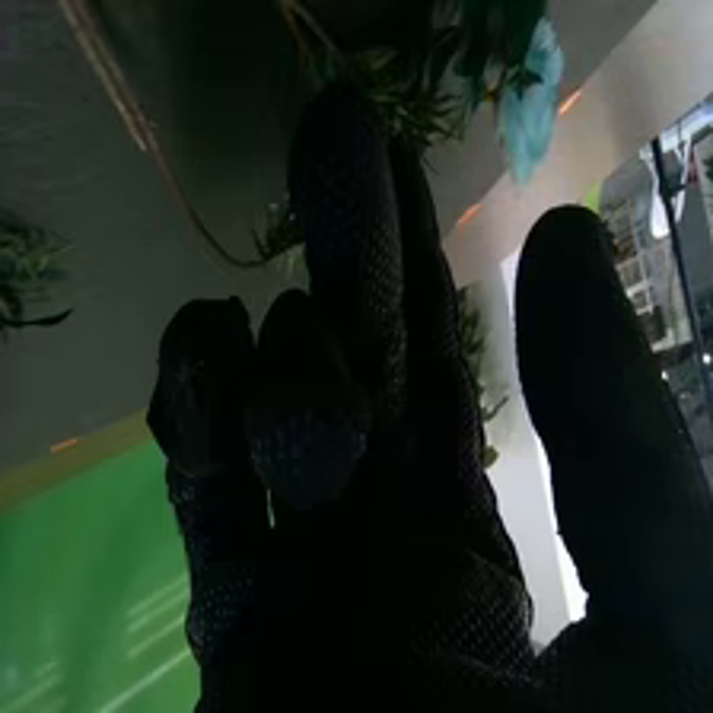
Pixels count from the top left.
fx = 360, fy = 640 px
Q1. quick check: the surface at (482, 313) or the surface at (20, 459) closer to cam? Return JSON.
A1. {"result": "surface at (20, 459)"}

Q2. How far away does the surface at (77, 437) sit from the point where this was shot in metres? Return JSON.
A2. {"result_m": 0.270}

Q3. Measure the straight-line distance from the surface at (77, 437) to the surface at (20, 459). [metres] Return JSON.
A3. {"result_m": 0.033}

